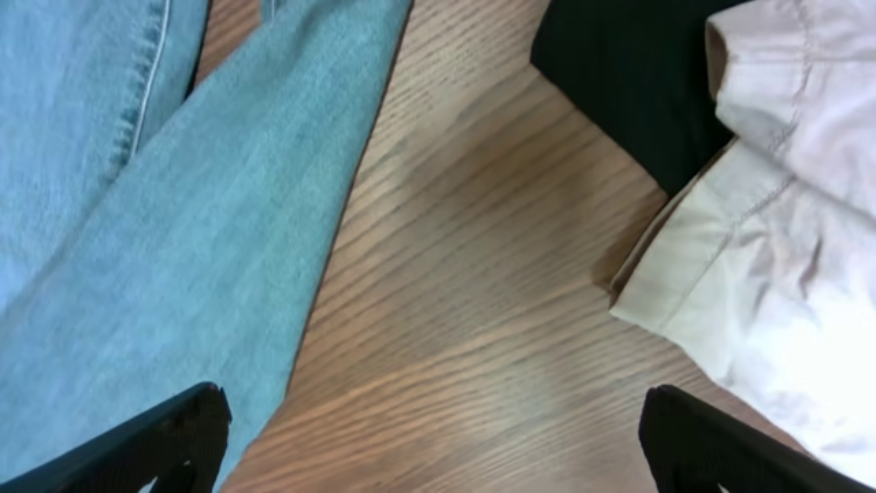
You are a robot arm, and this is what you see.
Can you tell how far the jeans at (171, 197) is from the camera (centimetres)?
roughly 25.7 cm

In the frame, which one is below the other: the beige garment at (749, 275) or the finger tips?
the finger tips

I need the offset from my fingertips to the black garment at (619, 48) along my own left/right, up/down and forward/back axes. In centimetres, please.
right 8.6 cm; up 6.9 cm; forward 15.5 cm

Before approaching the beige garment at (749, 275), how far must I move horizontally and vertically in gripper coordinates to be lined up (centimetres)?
right 15.6 cm; down 3.4 cm

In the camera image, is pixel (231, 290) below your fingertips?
no

